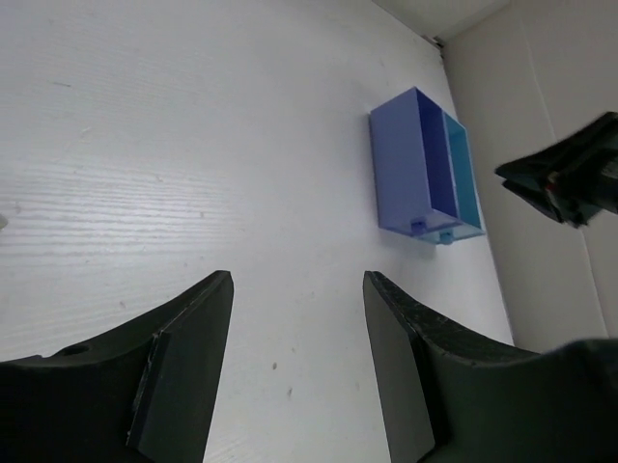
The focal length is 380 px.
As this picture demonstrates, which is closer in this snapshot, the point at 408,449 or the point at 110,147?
the point at 408,449

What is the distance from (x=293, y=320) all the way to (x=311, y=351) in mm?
34

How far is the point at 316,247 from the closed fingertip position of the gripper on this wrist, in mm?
228

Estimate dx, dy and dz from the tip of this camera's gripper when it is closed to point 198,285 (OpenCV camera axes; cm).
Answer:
(-3.2, 0.0, -2.4)

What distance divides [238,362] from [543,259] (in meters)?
0.677

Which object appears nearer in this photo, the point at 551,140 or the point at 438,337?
the point at 438,337

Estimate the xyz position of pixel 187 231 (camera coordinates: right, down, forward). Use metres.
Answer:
(-0.093, -0.004, 0.282)

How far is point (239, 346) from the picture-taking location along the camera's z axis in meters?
0.291

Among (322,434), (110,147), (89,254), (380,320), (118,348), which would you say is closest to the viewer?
(118,348)

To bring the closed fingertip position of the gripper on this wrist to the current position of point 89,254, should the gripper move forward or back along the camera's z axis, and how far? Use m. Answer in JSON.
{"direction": "forward", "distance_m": 0.081}

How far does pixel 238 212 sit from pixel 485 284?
0.523 meters

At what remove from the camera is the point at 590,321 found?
68.5 cm

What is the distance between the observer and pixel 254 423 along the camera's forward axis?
0.285 meters

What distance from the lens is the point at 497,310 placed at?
0.686 meters

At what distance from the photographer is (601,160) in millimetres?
352

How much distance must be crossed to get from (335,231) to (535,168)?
222mm

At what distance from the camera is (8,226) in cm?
20.5

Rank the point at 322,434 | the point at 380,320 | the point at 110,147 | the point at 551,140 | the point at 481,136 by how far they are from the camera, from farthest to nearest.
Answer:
the point at 481,136 > the point at 551,140 > the point at 322,434 > the point at 110,147 > the point at 380,320

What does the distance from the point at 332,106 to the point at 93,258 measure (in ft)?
1.058

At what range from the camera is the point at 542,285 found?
0.736m

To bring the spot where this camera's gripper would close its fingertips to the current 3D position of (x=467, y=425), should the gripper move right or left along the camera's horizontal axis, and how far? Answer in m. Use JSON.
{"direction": "right", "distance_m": 0.030}

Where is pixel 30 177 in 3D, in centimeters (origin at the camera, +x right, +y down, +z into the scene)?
(-16.4, -3.4, 21.8)

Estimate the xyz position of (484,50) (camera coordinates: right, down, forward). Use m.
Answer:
(0.361, -0.390, 0.783)

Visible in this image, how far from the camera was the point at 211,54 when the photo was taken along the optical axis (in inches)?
13.28

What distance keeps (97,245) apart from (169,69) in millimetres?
156

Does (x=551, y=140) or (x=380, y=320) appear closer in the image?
(x=380, y=320)

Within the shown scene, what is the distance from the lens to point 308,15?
1.517ft
